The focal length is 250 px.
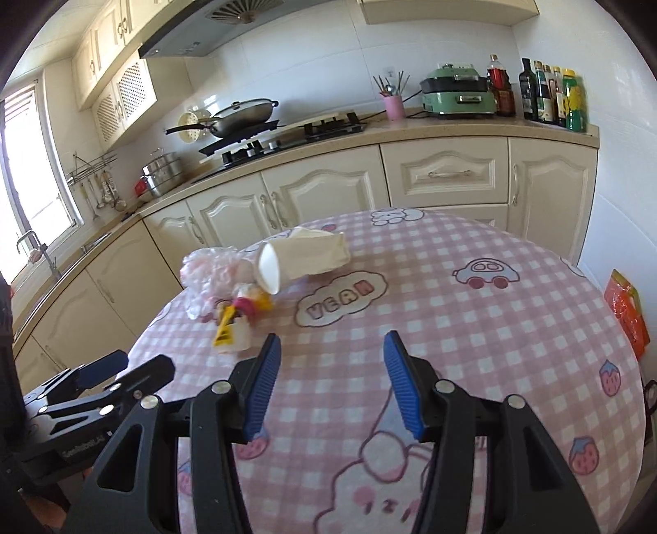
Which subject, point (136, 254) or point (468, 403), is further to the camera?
point (136, 254)

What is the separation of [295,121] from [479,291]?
1.307m

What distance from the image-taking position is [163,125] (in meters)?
1.261

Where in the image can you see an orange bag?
(626, 310)

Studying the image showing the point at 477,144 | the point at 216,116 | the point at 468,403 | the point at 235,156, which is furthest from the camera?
the point at 235,156

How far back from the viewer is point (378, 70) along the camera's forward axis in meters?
0.905

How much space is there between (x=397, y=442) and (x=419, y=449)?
1.5 cm

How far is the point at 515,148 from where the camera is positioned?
542mm

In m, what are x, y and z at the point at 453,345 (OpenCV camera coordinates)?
(0.094, 0.054, 0.173)

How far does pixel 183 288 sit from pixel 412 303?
1.472 metres

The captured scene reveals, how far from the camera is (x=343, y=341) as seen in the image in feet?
0.682

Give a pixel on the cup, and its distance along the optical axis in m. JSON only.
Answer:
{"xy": [302, 263], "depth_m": 0.233}

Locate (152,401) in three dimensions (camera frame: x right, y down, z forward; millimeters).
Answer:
(-61, 43, 62)

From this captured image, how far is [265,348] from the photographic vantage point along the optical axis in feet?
0.347

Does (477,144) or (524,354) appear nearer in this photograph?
(524,354)

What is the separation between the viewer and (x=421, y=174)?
2.261ft

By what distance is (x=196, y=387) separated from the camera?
19.9 cm

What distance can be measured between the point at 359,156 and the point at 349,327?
2.071 feet

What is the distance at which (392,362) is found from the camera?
10.6 cm
